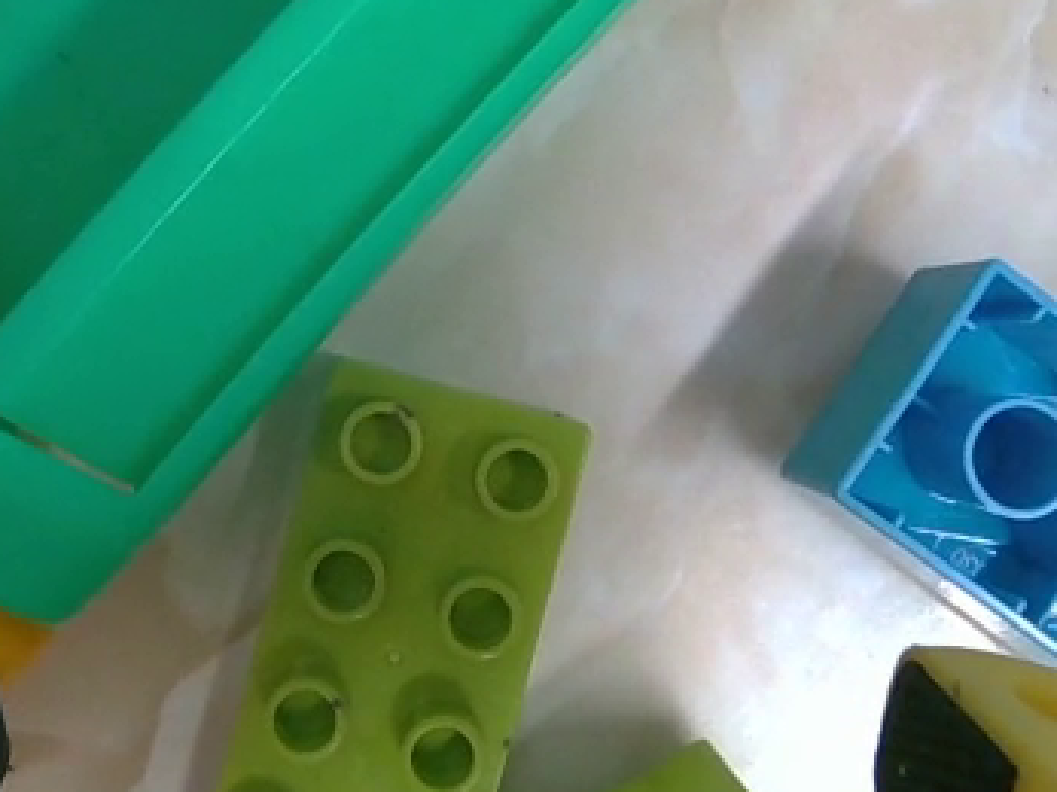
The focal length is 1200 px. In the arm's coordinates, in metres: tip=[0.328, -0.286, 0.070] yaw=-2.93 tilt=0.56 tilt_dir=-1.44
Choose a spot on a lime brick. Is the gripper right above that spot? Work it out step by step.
Lime brick: at (397, 656)
Going straight down, the gripper lands at: (416, 599)
Gap right in the picture ≈ -0.002 m
Gap up in the picture ≈ -0.006 m
Picture right, in the arm's axes = (cos(yaw), sin(yaw)) = (cos(-2.93), sin(-2.93)) = (-0.978, -0.210)
Picture up, in the arm's axes = (-sin(yaw), cos(yaw)) = (0.210, -0.978)
Move = gap right · picture right + gap up · picture up = -0.002 · (-0.978, -0.210) + (-0.006) · (0.210, -0.978) = (0.001, 0.006) m
Goal = tip + move = (0.328, -0.286) + (0.001, 0.006) = (0.329, -0.280) m
Length of the move = √(0.001² + 0.006²) = 0.006 m
Lined up (within 0.02 m)? 0.006 < 0.02, so yes
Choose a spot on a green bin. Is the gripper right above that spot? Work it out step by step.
Green bin: at (357, 132)
Going straight down, the gripper lands at: (416, 599)
Gap right in the picture ≈ -0.007 m
Gap up in the picture ≈ 0.049 m
Picture right, in the arm's axes = (cos(yaw), sin(yaw)) = (cos(-2.93), sin(-2.93)) = (-0.978, -0.210)
Picture up, in the arm's axes = (-sin(yaw), cos(yaw)) = (0.210, -0.978)
Move = gap right · picture right + gap up · picture up = -0.007 · (-0.978, -0.210) + 0.049 · (0.210, -0.978) = (0.017, -0.046) m
Goal = tip + move = (0.328, -0.286) + (0.017, -0.046) = (0.345, -0.332) m
Length of the move = √(0.017² + (-0.046)²) = 0.049 m
Lined up (within 0.02 m)? 0.049 ≥ 0.02, so no
